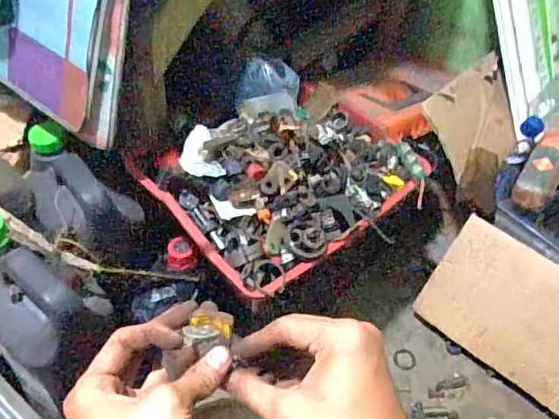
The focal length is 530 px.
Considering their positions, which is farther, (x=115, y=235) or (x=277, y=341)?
(x=115, y=235)

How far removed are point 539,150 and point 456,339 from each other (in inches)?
12.91

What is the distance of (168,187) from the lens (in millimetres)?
644

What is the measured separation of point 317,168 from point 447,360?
0.414 m

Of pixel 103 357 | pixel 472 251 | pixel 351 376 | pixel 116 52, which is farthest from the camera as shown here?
pixel 472 251

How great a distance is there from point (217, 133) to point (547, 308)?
0.548 meters

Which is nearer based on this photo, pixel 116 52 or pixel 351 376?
pixel 351 376

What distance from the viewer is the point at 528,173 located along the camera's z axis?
819 millimetres

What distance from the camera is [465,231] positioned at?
84.1cm

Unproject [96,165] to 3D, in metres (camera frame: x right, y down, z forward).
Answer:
(-0.222, -0.054, 0.642)

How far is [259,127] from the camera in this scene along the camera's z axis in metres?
0.646

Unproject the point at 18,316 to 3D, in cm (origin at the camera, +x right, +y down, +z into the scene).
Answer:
(-27.6, 11.3, 56.1)

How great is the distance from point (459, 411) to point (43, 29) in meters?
0.749

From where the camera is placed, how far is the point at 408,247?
0.910 metres

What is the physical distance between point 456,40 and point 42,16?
2.704ft

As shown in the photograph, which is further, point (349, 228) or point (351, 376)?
point (349, 228)

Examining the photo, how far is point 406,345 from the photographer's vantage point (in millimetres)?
858

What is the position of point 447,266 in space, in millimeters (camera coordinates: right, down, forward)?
(271, 92, 854)

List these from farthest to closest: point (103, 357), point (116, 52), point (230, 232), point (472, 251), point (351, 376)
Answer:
point (472, 251) → point (230, 232) → point (116, 52) → point (103, 357) → point (351, 376)

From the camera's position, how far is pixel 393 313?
2.918 feet

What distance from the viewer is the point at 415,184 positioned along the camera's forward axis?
69.6 cm

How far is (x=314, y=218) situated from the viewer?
2.036ft

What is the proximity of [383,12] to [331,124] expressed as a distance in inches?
16.13
